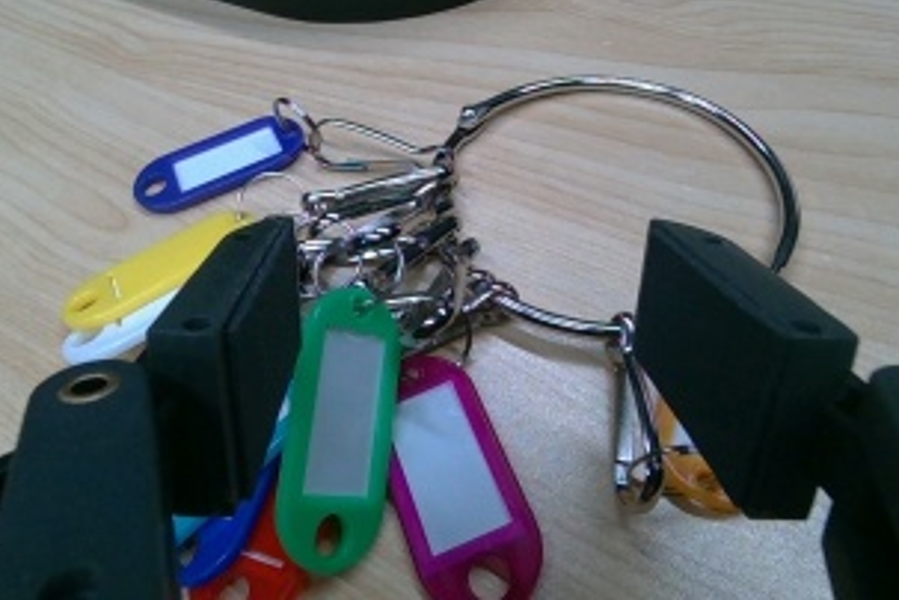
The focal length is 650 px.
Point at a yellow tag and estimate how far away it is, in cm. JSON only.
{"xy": [158, 268], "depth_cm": 14.8}
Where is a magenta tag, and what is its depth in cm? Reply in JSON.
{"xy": [467, 521], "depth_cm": 11.0}
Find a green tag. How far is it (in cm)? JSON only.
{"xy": [336, 450], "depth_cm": 10.9}
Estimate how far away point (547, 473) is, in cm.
11.9
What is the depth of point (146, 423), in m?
0.060
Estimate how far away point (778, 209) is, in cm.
15.3
